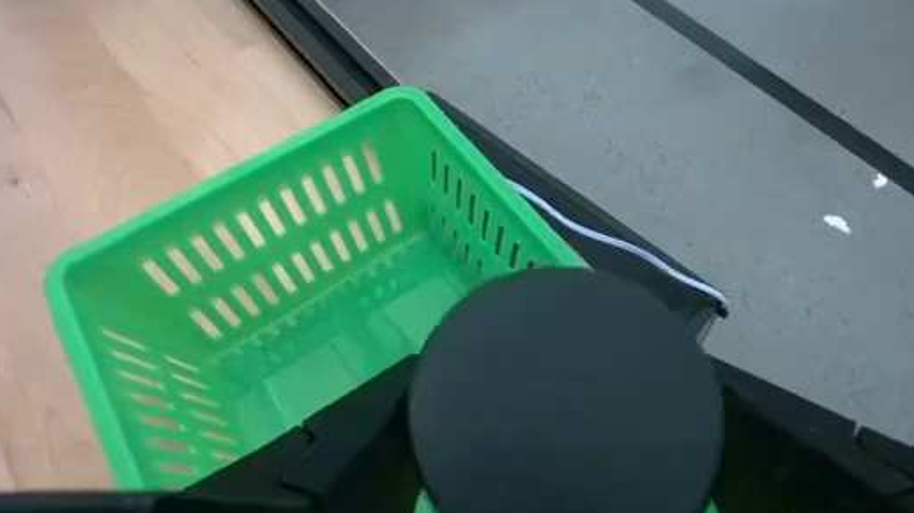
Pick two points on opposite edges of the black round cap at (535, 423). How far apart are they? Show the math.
True size ≈ 4.2 cm
Edges: (409, 423), (722, 423)
Size in the image = 722 − 409 = 313 px
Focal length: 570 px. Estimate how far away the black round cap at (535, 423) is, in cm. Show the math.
Depth = focal length × true size / size in the image = 570 × 4.2 / 313 = 7.6 cm
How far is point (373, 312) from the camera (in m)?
0.19
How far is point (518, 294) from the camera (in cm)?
8.4
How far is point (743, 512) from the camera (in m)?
0.08
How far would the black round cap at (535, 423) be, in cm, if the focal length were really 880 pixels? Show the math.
Depth = focal length × true size / size in the image = 880 × 4.2 / 313 = 11.8 cm
